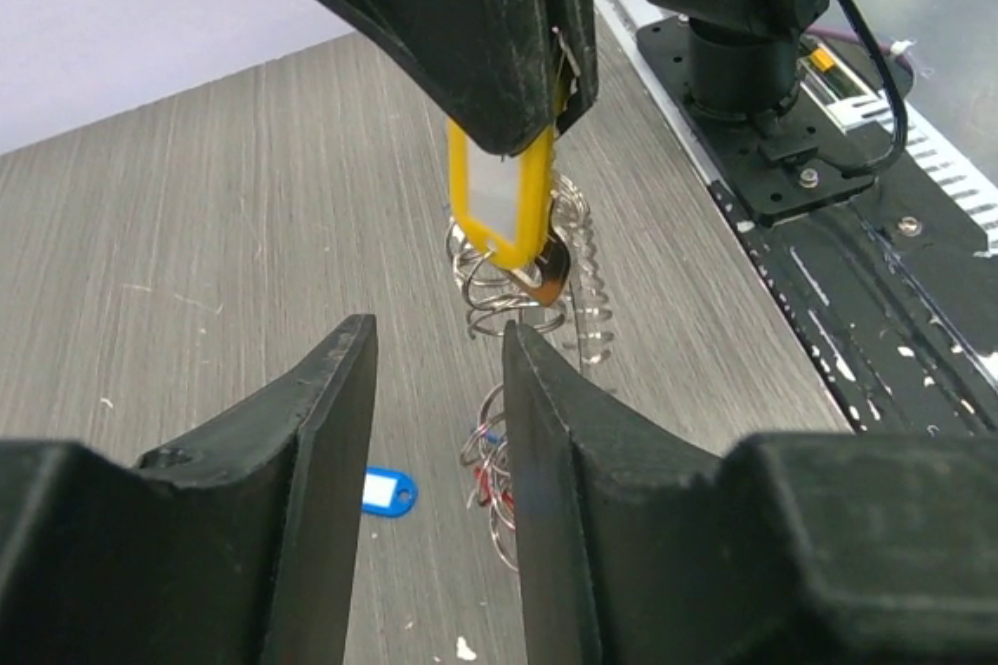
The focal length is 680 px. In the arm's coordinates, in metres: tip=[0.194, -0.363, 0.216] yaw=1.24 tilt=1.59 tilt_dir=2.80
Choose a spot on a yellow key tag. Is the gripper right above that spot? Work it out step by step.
Yellow key tag: pixel (499, 193)
Going straight down, the gripper lands at: (580, 578)
Error right in the picture ≈ 0.023 m (measured parallel to the ground, though from here the point appears left of the landing spot)
Error up in the picture ≈ 0.001 m
Picture right, in the arm's axes = (cos(yaw), sin(yaw)) = (cos(1.24), sin(1.24)) = (0.325, 0.946)
Picture up, in the arm's axes = (-sin(yaw), cos(yaw)) = (-0.946, 0.325)
Move = error right × picture right + error up × picture up = 0.023 × (0.325, 0.946) + 0.001 × (-0.946, 0.325) = (0.007, 0.022) m
New position = tip + move = (0.194, -0.363) + (0.007, 0.022) = (0.201, -0.341) m
Distance to move = √(0.007² + 0.022²) = 0.023 m
Lined up (within 0.02 m)? 0.023 ≥ 0.02, so no
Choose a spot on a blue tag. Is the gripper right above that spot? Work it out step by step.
Blue tag: pixel (389, 493)
Going straight down, the gripper lands at: (580, 578)
Error right in the picture ≈ -0.089 m
Error up in the picture ≈ 0.044 m
Picture right, in the arm's axes = (cos(yaw), sin(yaw)) = (cos(1.24), sin(1.24)) = (0.325, 0.946)
Picture up, in the arm's axes = (-sin(yaw), cos(yaw)) = (-0.946, 0.325)
Move = error right × picture right + error up × picture up = -0.089 × (0.325, 0.946) + 0.044 × (-0.946, 0.325) = (-0.071, -0.070) m
New position = tip + move = (0.194, -0.363) + (-0.071, -0.070) = (0.123, -0.433) m
Distance to move = √((-0.071)² + (-0.070)²) = 0.100 m
Lined up (within 0.02 m)? 0.100 ≥ 0.02, so no
